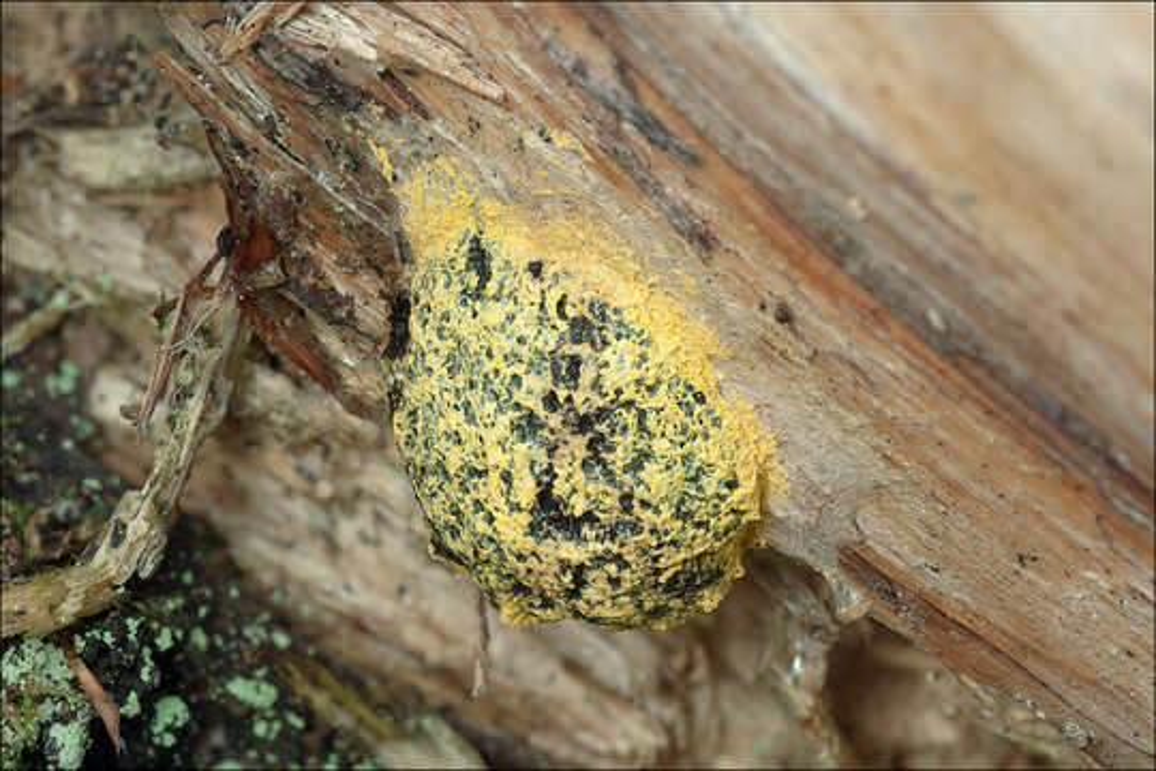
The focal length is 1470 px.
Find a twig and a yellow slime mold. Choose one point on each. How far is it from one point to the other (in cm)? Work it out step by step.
Twig: at (95, 694), depth ~ 16.4 cm
Yellow slime mold: at (566, 418), depth ~ 14.5 cm
Gap across the image ~ 6.1 cm
Depth gap = 16.4 - 14.5 = 1.9 cm
Distance = sqrt(gap across the image**2 + depth gap**2) = sqrt(6.1**2 + 1.9**2) = 6.4 cm
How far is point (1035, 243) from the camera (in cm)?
20.1
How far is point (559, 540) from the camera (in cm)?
14.8
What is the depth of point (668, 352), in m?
0.147
